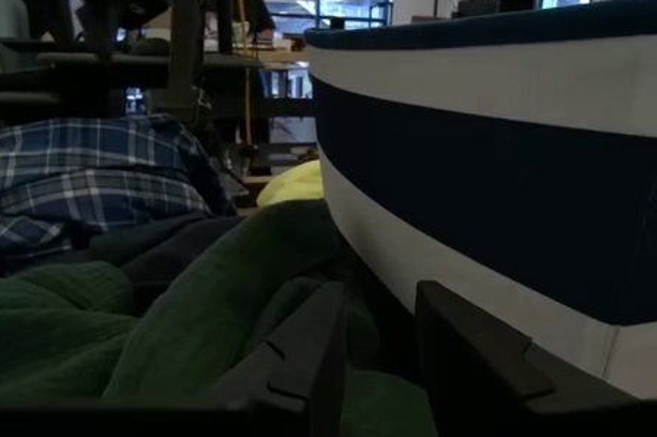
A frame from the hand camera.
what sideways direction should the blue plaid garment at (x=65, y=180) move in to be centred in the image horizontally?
right
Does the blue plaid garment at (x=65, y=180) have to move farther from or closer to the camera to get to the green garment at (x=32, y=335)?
closer
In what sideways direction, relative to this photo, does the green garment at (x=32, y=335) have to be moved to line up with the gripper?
right
